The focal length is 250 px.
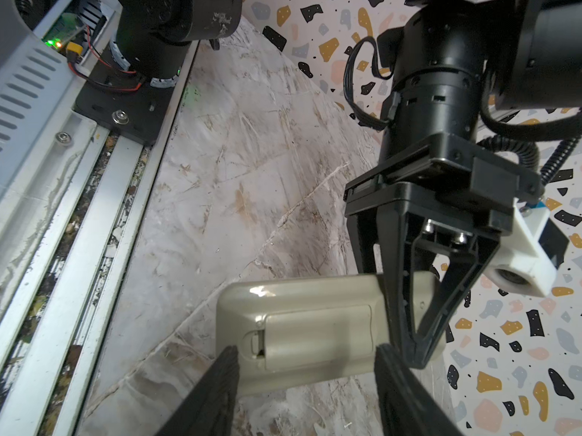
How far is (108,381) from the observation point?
0.210 meters

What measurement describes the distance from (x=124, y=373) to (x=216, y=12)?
0.987ft

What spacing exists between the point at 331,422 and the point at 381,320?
0.287 meters

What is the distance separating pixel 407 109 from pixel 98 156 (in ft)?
0.909

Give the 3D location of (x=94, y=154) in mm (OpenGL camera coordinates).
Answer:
(-186, 57, -253)

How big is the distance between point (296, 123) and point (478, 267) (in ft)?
1.388

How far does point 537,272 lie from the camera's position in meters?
0.151

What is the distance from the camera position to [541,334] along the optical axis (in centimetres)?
52.1

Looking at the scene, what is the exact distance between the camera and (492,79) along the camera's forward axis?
148 millimetres

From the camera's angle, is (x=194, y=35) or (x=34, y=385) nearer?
(x=34, y=385)

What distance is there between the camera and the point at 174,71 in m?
0.304

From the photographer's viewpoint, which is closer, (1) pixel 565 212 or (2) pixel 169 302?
(2) pixel 169 302

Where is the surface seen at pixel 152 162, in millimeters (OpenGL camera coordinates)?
(-150, 57, -286)

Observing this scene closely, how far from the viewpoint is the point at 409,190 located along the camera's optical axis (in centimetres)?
11.9

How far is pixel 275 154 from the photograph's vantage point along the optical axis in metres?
0.421

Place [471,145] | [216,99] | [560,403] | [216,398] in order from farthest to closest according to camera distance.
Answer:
[560,403]
[216,99]
[471,145]
[216,398]

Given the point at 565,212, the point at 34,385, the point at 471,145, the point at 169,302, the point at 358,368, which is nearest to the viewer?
the point at 471,145

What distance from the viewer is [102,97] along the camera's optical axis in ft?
0.869

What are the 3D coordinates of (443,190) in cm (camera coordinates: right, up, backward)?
(7.7, 1.3, -12.0)

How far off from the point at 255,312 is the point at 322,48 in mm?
645

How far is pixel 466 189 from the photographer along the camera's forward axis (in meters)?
0.107

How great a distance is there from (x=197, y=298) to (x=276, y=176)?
0.688 ft

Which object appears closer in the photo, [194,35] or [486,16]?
[486,16]
